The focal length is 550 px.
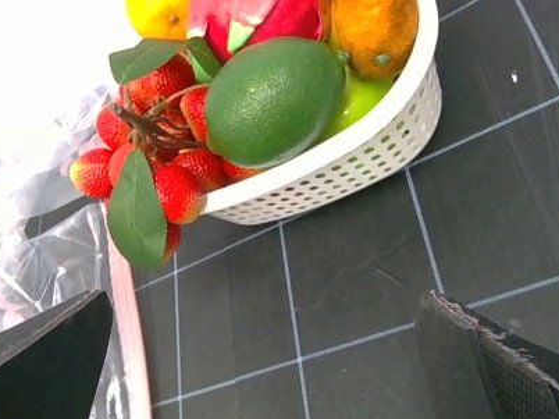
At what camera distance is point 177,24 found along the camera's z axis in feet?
1.417

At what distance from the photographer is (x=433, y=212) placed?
0.351 metres

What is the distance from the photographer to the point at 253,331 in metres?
0.392

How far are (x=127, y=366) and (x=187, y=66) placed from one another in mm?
246

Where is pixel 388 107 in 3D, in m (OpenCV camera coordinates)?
(0.058, -0.053, 0.294)

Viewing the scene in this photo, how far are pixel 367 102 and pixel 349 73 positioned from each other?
0.77 inches

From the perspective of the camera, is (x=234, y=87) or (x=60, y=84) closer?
(x=234, y=87)

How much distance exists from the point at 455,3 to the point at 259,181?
0.212 m

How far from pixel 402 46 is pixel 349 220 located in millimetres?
129

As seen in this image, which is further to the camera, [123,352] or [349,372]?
[123,352]

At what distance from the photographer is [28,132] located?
1.586 ft

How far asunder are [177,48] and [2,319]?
0.406 m

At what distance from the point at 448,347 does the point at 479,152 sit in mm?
251

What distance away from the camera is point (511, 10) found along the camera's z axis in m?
0.380

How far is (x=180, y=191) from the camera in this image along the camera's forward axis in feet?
1.044

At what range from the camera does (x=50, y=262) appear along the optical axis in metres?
0.576

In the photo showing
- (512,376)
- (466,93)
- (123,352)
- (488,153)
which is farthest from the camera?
(123,352)

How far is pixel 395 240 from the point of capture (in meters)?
0.358

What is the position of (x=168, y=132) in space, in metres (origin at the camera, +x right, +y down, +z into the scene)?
(-0.074, -0.051, 0.368)

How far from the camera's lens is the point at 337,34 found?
30.5 cm

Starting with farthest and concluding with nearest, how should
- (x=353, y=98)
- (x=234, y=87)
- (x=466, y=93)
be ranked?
(x=466, y=93)
(x=353, y=98)
(x=234, y=87)

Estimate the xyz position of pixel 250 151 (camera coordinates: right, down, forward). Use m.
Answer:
(-0.016, -0.032, 0.301)

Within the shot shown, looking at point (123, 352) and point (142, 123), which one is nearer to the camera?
point (142, 123)
